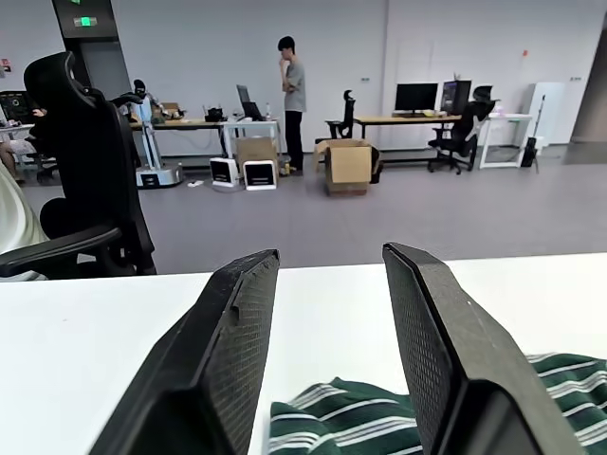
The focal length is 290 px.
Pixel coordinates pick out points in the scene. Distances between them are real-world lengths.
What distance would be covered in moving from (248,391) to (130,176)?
1.072 meters

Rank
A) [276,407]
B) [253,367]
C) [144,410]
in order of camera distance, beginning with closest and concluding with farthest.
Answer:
[144,410] → [253,367] → [276,407]

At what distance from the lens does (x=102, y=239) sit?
2.925ft

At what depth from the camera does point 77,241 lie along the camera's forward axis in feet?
2.828

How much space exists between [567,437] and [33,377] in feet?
1.393

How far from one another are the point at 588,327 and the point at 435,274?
1.282 ft

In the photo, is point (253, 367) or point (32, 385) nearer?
point (253, 367)

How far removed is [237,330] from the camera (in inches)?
2.50

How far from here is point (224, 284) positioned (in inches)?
2.68

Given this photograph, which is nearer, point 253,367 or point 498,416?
point 498,416

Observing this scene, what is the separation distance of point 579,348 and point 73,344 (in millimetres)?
555

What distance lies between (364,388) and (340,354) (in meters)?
0.049

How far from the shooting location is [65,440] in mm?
238

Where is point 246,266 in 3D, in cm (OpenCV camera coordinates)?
(-1.8, 0.6, 7.6)

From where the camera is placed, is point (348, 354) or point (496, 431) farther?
point (348, 354)

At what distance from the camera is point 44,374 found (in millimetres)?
295

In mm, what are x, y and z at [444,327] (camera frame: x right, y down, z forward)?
(26, 17, 57)

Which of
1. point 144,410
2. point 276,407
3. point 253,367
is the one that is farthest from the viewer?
point 276,407

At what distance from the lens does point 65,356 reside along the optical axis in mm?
316

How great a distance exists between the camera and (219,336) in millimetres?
57

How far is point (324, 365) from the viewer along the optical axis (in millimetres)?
286

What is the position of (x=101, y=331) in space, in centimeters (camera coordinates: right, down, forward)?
(-25.9, 10.7, 35.1)

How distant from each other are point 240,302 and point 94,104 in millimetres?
1170
